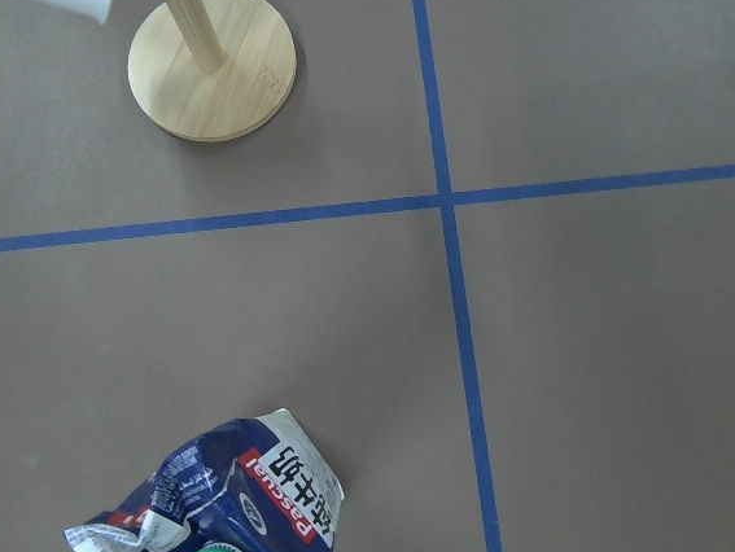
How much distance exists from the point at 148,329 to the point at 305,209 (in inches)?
5.55

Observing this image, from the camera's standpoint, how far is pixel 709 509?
0.396 metres

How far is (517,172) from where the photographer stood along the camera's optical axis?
1.468ft

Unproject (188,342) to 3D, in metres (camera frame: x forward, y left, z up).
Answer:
(0.424, 0.126, -0.047)

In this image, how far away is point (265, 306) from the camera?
0.429 metres

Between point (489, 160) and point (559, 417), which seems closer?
point (559, 417)

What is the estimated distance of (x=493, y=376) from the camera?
416mm

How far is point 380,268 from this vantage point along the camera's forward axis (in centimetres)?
43.3

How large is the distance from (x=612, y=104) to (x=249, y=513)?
394 millimetres

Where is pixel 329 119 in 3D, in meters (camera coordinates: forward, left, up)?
(0.458, 0.029, 0.119)

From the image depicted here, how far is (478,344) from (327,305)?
0.360 feet

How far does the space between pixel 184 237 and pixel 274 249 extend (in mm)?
66

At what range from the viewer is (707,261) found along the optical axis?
0.432 metres

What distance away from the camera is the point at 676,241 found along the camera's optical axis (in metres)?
0.435

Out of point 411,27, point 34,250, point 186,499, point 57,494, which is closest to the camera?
point 186,499

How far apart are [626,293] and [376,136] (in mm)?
213

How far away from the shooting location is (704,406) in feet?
1.346

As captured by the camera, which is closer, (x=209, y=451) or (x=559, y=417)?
(x=209, y=451)

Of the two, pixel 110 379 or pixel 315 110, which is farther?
pixel 315 110

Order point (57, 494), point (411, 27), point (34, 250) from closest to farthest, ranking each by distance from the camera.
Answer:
point (57, 494)
point (34, 250)
point (411, 27)

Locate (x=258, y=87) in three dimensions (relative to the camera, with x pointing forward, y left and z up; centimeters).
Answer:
(45.1, 8.2, 14.1)

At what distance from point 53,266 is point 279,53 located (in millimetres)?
229

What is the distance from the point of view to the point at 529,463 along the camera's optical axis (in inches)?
15.90
